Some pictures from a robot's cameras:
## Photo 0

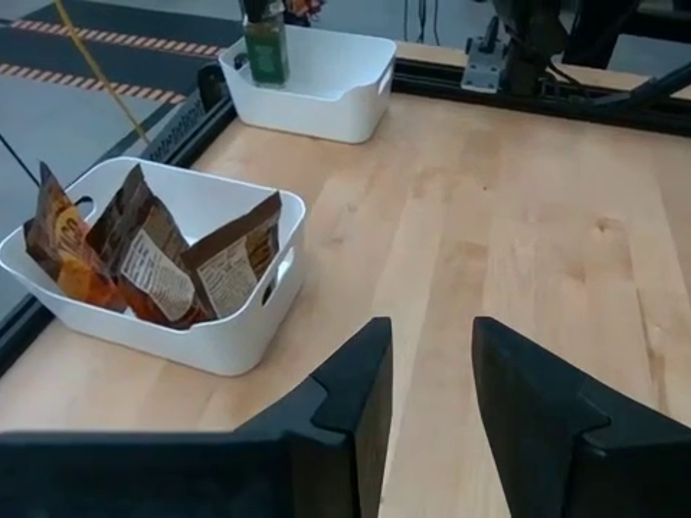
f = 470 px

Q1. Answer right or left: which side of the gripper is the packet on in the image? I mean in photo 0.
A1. left

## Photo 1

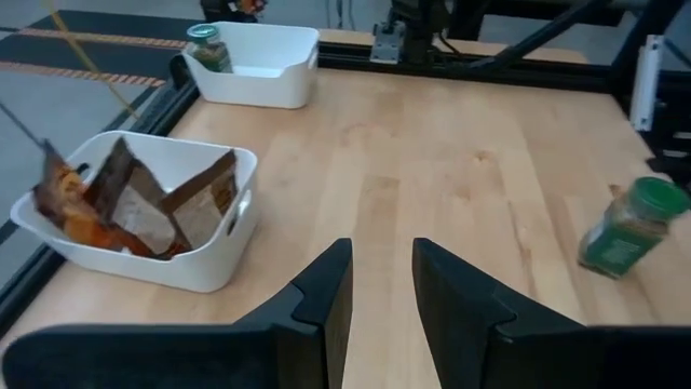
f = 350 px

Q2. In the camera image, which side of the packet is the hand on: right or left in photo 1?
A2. right

